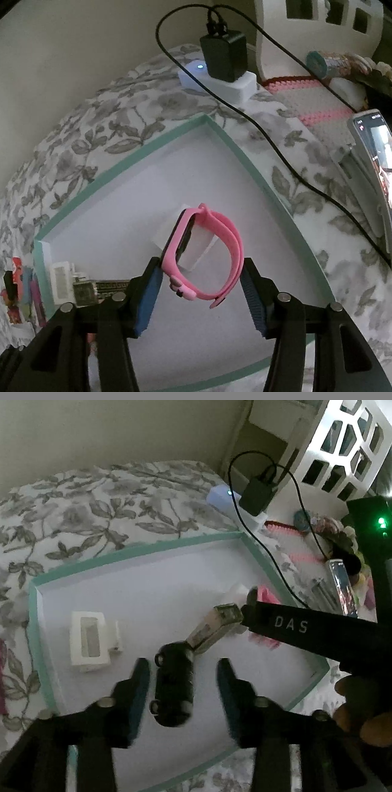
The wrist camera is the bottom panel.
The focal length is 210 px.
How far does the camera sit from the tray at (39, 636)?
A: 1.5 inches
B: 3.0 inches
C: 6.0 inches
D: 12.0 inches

C

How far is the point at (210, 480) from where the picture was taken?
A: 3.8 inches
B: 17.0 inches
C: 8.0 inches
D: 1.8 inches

B

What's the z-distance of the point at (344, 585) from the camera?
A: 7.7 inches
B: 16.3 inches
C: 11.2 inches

C

